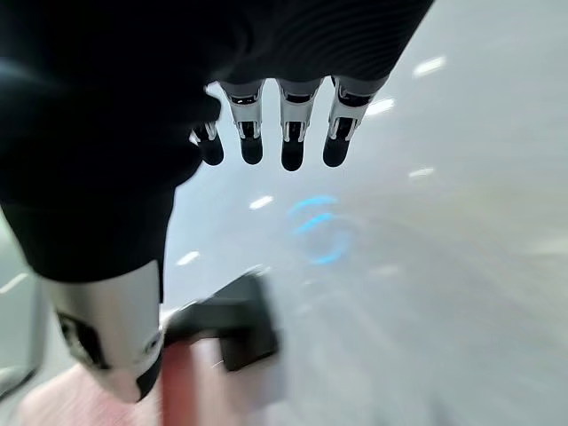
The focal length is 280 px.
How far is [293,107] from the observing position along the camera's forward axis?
0.142 m

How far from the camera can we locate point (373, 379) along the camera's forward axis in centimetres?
18.7

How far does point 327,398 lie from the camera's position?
201 mm

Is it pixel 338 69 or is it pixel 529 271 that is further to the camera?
pixel 529 271

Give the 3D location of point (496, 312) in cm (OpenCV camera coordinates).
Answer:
(12.7, 4.9, 15.9)

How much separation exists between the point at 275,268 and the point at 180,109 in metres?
0.225

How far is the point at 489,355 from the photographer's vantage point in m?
0.154

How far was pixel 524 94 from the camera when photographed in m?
0.185

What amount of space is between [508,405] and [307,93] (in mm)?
185

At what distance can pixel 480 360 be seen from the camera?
0.511ft

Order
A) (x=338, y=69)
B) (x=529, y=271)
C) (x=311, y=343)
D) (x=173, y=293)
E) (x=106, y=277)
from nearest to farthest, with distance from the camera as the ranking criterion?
(x=106, y=277), (x=338, y=69), (x=529, y=271), (x=311, y=343), (x=173, y=293)

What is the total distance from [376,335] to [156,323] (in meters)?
0.164

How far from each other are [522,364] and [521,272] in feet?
0.159

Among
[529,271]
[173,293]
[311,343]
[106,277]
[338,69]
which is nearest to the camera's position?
[106,277]

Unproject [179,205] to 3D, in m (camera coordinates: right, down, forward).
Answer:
(-0.135, -0.031, 0.416)

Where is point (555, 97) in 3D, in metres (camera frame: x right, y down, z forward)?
(0.179, -0.081, 0.174)

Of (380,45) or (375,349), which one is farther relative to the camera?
(375,349)

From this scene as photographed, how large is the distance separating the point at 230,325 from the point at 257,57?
0.204 meters

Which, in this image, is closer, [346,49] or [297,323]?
[346,49]

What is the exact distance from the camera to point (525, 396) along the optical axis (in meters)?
0.140

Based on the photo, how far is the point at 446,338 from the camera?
169 mm

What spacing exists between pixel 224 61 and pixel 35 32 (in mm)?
32

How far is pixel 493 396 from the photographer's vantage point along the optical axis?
14.8cm
